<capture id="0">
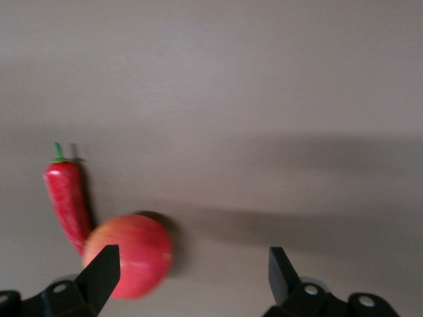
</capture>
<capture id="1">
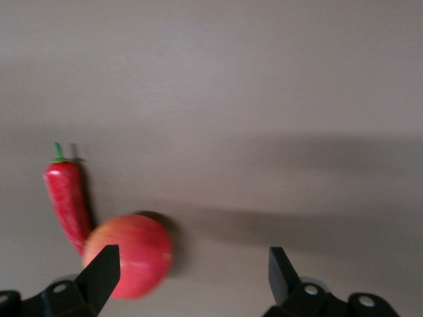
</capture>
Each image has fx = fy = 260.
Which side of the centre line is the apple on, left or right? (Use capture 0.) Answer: left
